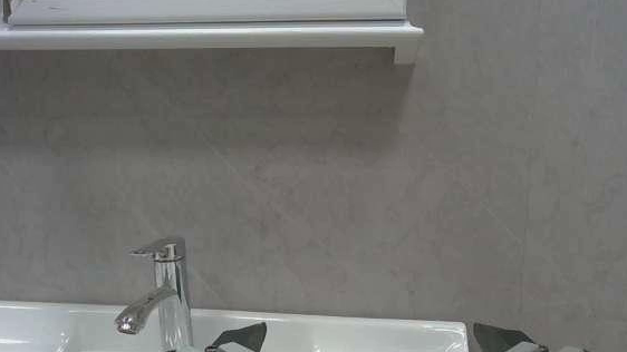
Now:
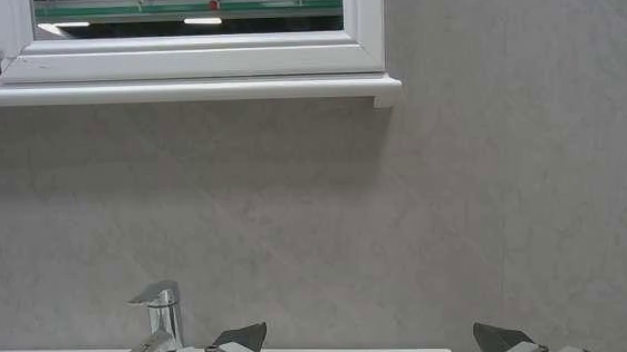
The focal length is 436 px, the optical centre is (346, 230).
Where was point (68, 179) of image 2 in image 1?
[80, 131]
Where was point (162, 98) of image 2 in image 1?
[171, 43]
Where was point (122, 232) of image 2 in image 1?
[132, 187]
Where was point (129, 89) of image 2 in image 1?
[138, 32]
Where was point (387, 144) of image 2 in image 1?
[407, 103]
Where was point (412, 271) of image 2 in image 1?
[427, 239]
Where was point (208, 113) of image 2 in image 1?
[221, 65]
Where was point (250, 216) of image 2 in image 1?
[261, 175]
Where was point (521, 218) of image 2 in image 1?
[547, 188]
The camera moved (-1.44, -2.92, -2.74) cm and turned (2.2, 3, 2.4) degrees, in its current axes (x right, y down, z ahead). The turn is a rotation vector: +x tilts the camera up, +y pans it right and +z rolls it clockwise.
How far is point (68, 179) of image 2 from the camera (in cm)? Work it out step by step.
Match in image 1: (80, 131)
Lens distortion: small
Corrected for the turn = (80, 131) rotated by (-2.2, -3, -2.4) degrees = (46, 157)
Shift in x = 46 - 68 = -22 px
Pixels from centre = 46 - 346 = -300 px
Depth = (focal length * move right - pixels from centre * move ahead) / shift = (436 * (-1.44) - (-300) * (-2.74)) / (-22) = (-627.84 - 822) / (-22) = -1449.84 / (-22) = 65.9 cm
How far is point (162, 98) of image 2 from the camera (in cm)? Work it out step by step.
Match in image 1: (171, 43)
Lens distortion: small
Corrected for the turn = (171, 43) rotated by (-2.2, -3, -2.4) degrees = (139, 66)
Shift in y = 66 - 98 = -32 px
Pixels from centre = 66 - 230 = -164 px
Depth = (focal length * move down - pixels from centre * move ahead) / shift = (436 * (-2.92) - (-164) * (-2.74)) / (-32) = (-1273.12 - 449.36) / (-32) = -1722.48 / (-32) = 53.8 cm
